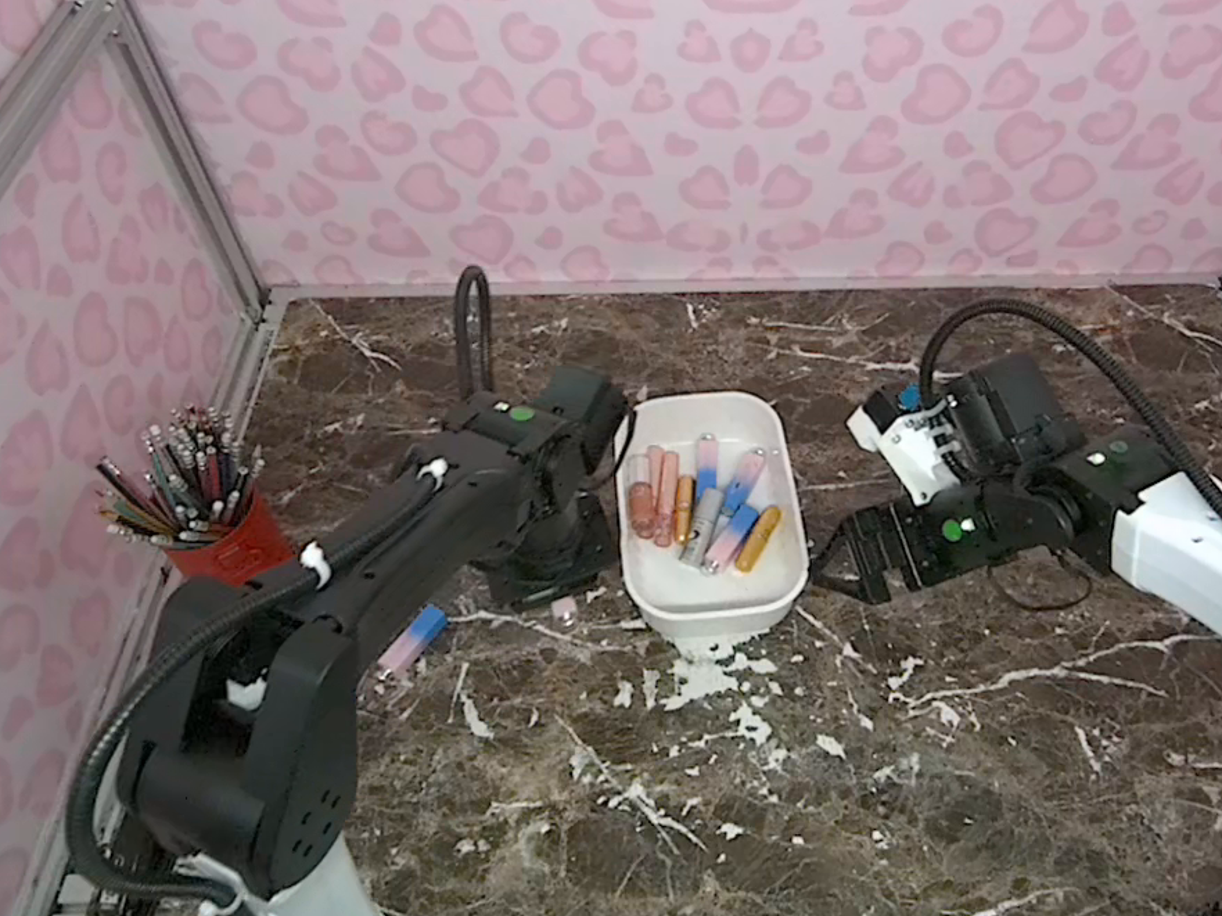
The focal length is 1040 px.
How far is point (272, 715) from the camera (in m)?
0.462
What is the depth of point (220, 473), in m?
0.893
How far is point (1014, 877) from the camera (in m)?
0.825
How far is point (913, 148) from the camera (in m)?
1.137
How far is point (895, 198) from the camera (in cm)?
118.9
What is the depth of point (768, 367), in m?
1.164
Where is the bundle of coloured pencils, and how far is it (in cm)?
(197, 477), 88.6 cm
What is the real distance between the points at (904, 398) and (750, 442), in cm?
31.9
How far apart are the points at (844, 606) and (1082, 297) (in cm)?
51.3
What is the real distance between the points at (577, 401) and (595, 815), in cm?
36.3
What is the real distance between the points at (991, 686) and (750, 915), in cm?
28.9
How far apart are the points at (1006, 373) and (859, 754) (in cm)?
39.2
